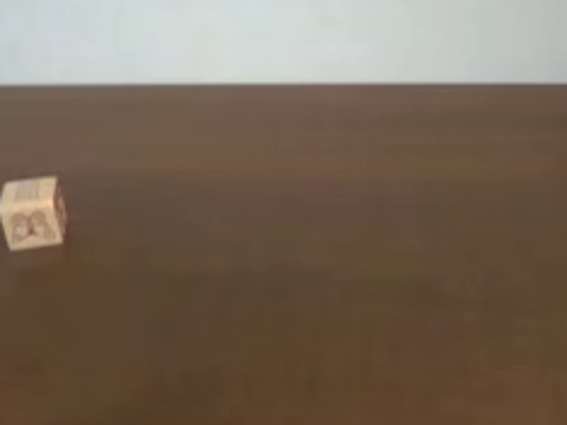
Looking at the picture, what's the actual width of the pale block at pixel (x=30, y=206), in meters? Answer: about 0.034 m
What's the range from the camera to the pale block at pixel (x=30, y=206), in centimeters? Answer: about 43.4 cm
